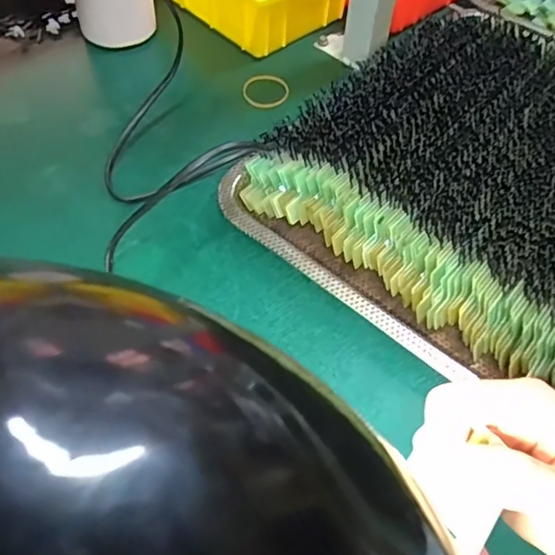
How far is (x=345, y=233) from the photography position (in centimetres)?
39.0

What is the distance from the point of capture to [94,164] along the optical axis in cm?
45.0

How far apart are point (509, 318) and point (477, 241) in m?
0.053

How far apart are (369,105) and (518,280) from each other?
7.05 inches

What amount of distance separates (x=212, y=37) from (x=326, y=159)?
22.9cm

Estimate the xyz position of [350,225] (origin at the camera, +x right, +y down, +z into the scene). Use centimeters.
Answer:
(5.0, -3.5, 39.0)

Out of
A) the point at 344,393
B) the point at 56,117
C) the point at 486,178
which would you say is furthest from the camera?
the point at 56,117

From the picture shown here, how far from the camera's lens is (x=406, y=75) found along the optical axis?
460 mm

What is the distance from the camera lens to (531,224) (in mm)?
373

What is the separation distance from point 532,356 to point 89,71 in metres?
0.456

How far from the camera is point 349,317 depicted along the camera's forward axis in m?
0.370

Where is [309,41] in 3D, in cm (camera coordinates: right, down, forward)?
(3.2, -23.2, 55.9)

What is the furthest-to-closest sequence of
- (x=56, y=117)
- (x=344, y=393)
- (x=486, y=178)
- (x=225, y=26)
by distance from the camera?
(x=225, y=26) → (x=56, y=117) → (x=486, y=178) → (x=344, y=393)

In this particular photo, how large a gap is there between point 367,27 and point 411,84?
85mm

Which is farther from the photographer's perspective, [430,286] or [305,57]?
[305,57]

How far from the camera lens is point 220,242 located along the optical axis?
40.6cm

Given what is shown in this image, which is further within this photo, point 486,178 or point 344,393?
point 486,178

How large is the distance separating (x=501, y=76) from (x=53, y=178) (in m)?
0.367

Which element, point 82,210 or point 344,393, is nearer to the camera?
point 344,393

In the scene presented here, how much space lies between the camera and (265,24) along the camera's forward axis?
510 millimetres

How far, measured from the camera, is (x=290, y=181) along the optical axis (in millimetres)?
412

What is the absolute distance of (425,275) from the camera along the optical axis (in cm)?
36.6

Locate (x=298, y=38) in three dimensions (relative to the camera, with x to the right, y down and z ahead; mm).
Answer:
(21, -233, 553)
